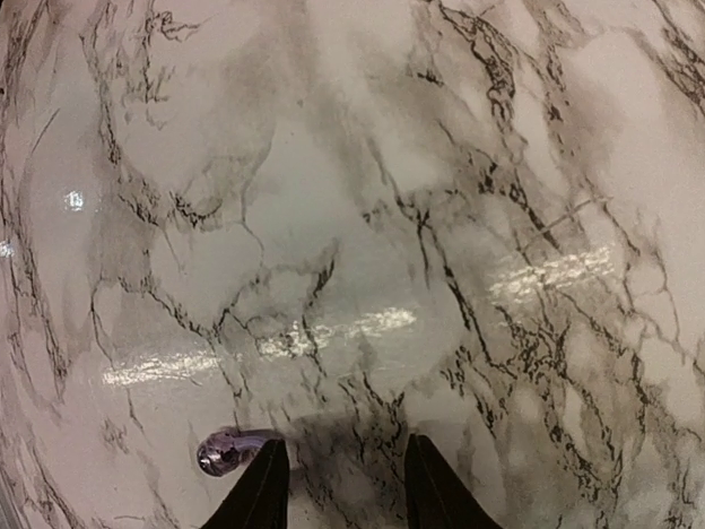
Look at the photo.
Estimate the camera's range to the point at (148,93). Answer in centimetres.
Somewhere near 12.6 cm.
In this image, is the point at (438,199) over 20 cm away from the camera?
No
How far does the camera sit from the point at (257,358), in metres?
It's roughly 0.109 m from the lens.
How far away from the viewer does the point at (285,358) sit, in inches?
It's 4.2 in away.
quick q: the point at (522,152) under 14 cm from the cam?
Yes
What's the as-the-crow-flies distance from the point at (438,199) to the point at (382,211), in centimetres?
About 1.5 cm.
